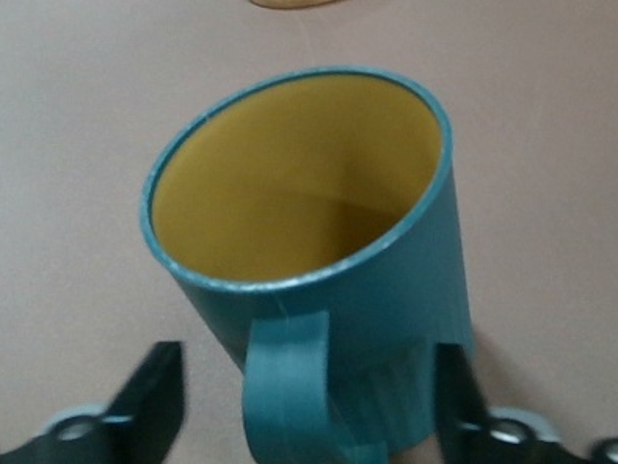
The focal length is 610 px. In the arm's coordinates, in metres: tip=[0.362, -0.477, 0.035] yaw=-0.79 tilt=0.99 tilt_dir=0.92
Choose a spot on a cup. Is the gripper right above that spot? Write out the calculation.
Cup: at (301, 187)
Going straight down, the gripper lands at: (307, 391)
Offset right in the image ≈ -0.002 m
Offset up in the image ≈ 0.072 m
Image right, in the arm's axes = (cos(yaw), sin(yaw)) = (cos(-0.79), sin(-0.79)) = (0.704, -0.710)
Image up, in the arm's axes = (-sin(yaw), cos(yaw)) = (0.710, 0.704)
Move = offset right × image right + offset up × image up = -0.002 × (0.704, -0.710) + 0.072 × (0.710, 0.704) = (0.050, 0.052) m
New position = tip + move = (0.362, -0.477) + (0.050, 0.052) = (0.412, -0.425) m
Distance to move = √(0.050² + 0.052²) = 0.072 m
Lined up (within 0.02 m)? 0.072 ≥ 0.02, so no
